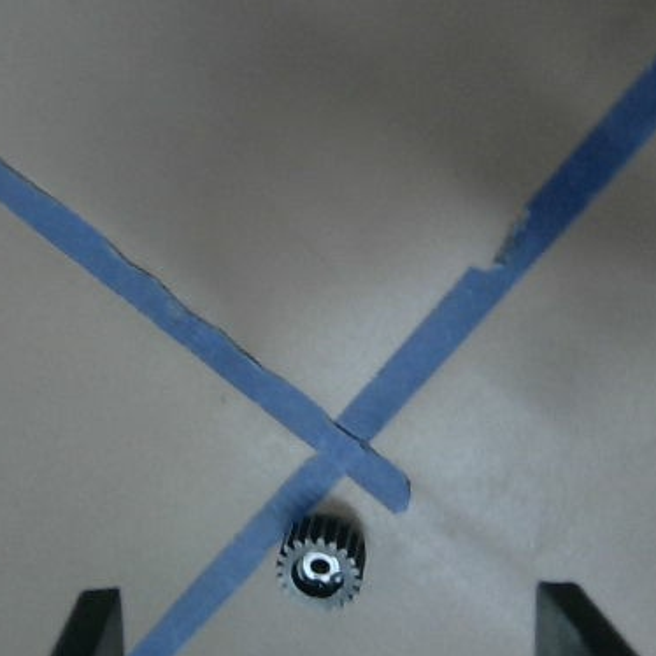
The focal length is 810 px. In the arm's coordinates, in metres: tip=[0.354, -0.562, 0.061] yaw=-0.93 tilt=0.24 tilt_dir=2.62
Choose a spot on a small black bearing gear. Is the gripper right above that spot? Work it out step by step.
Small black bearing gear: at (321, 560)
Spot straight below the gripper: (363, 488)
Gap right in the image ≈ -0.011 m
Gap up in the image ≈ -0.022 m
Image right, in the arm's axes = (cos(yaw), sin(yaw)) = (cos(-0.93), sin(-0.93)) = (0.598, -0.802)
Image up, in the arm's axes = (-sin(yaw), cos(yaw)) = (0.802, 0.598)
Move = gap right × image right + gap up × image up = -0.011 × (0.598, -0.802) + (-0.022) × (0.802, 0.598) = (-0.024, -0.004) m
Target = tip + move = (0.354, -0.562) + (-0.024, -0.004) = (0.330, -0.566) m
Length of the move = √((-0.024)² + (-0.004)²) = 0.024 m
Lined up (within 0.02 m)? 0.024 ≥ 0.02, so no
